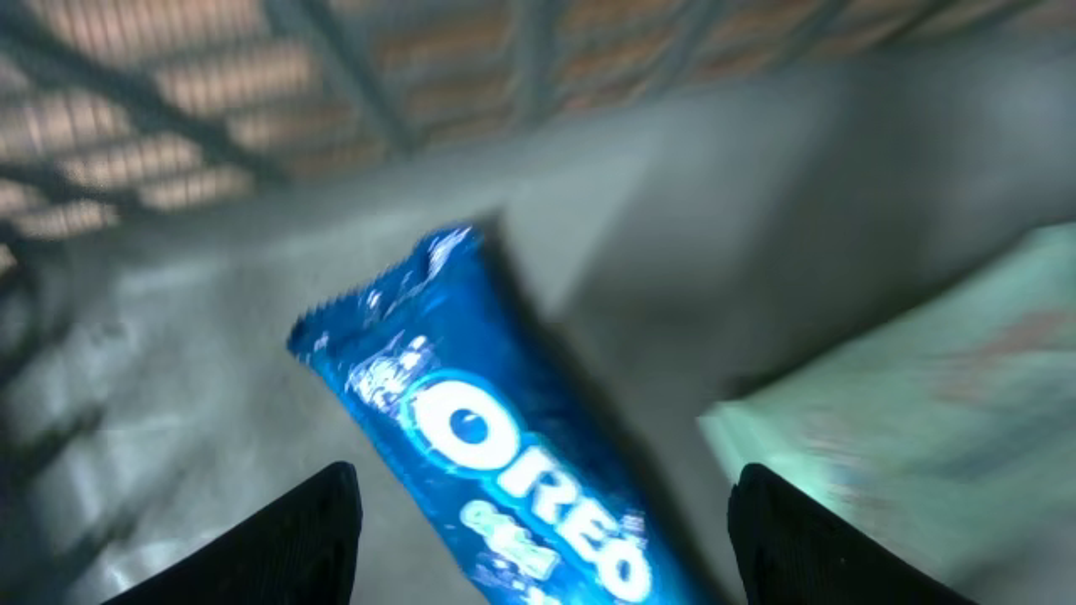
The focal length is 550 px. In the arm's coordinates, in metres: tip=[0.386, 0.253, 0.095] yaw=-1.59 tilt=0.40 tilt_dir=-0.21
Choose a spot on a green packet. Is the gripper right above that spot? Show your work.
Green packet: pixel (917, 429)
Where the gripper would land: (523, 408)
Error right in the picture ≈ 0.115 m
Error up in the picture ≈ -0.007 m
Picture right, in the arm's axes = (cos(yaw), sin(yaw)) = (cos(-1.59), sin(-1.59)) = (-0.019, -1.000)
Picture up, in the arm's axes = (-sin(yaw), cos(yaw)) = (1.000, -0.019)
Move = error right · picture right + error up · picture up = 0.115 · (-0.019, -1.000) + (-0.007) · (1.000, -0.019) = (-0.009, -0.115) m
New position = tip + move = (0.386, 0.253) + (-0.009, -0.115) = (0.377, 0.138) m
Distance to move = √((-0.009)² + (-0.115)²) = 0.115 m
Lined up (within 0.02 m)? 0.115 ≥ 0.02, so no
